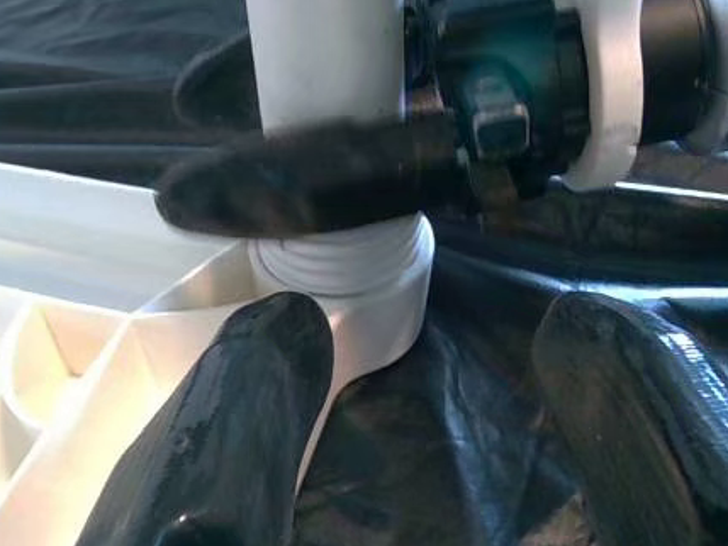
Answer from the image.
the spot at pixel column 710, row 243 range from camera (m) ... 0.230
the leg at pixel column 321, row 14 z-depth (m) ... 0.141
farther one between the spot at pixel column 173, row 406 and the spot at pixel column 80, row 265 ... spot at pixel column 80, row 265
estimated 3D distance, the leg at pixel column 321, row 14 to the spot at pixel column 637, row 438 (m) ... 0.106
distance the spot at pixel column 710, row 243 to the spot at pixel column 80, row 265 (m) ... 0.201
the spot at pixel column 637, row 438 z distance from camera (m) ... 0.071
